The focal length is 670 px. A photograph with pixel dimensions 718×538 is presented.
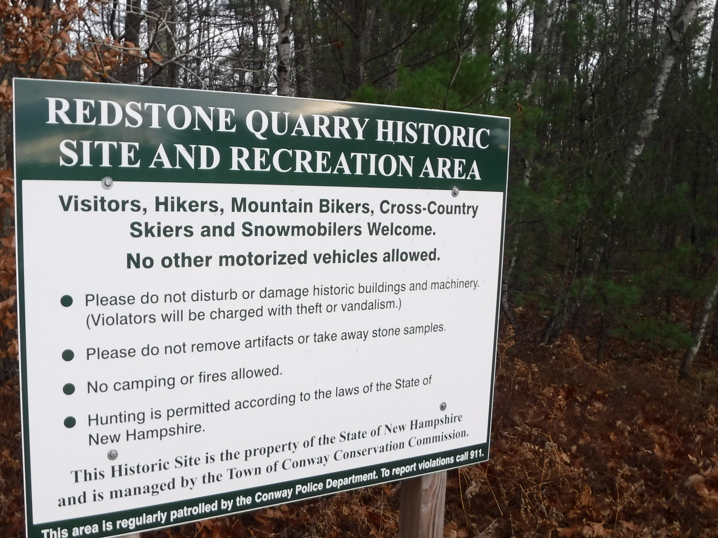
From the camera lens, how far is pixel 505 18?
6298mm

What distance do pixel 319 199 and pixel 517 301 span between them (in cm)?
801

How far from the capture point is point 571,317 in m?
12.0

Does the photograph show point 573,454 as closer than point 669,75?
Yes

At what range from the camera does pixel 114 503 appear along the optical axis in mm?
1868

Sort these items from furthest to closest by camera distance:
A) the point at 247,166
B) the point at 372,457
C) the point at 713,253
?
the point at 713,253, the point at 372,457, the point at 247,166

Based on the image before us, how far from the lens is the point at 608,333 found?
10853 mm

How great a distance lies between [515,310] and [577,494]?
8.41m

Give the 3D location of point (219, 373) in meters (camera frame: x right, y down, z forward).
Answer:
(-0.43, 0.32, 2.01)

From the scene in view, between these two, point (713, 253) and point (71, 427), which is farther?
point (713, 253)

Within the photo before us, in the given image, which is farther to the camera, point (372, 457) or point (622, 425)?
point (622, 425)

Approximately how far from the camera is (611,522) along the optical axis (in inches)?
184

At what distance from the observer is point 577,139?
10.4 metres

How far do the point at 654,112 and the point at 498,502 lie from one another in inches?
273

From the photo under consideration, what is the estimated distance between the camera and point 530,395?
7.00 metres

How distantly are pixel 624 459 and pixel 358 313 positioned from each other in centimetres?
417

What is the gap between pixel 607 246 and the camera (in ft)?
32.8

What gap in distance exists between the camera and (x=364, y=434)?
236 centimetres

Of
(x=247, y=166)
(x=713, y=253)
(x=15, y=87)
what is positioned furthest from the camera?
(x=713, y=253)

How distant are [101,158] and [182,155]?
230mm

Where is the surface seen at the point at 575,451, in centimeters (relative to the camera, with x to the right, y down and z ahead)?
(174, 148, 554)

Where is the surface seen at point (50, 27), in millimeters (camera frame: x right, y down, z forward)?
(-2310, -1804, 4863)

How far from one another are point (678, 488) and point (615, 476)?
1.40 ft
